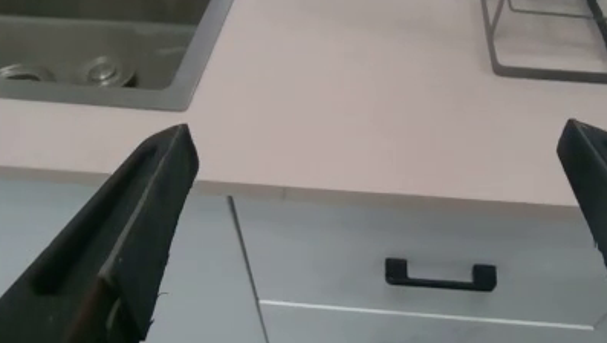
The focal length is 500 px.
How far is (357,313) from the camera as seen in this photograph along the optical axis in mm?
538

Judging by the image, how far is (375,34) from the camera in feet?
1.57

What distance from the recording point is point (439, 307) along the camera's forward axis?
511 mm

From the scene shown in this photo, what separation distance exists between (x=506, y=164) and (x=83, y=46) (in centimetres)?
60.7

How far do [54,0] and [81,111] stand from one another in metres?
0.40

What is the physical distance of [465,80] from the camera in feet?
1.42

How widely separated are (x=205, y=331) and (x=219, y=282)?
0.527 ft

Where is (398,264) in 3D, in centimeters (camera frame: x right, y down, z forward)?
(8.4, 8.2, 43.9)

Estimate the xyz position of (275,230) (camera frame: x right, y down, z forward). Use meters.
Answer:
(-0.022, 0.049, 0.417)

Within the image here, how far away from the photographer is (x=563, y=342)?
1.834ft

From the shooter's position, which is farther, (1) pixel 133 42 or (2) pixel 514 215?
(1) pixel 133 42

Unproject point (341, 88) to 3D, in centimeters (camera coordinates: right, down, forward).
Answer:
(3.4, -7.3, 43.6)

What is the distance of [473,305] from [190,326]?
1.119ft

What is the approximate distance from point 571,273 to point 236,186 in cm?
29.7

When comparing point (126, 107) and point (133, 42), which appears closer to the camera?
point (126, 107)

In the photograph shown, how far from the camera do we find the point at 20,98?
0.46m

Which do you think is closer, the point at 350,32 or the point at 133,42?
the point at 350,32

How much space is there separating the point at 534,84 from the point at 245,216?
0.27m

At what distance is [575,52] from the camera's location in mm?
442

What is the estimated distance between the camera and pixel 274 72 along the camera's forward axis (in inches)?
17.83

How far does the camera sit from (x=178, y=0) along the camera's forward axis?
70.8cm
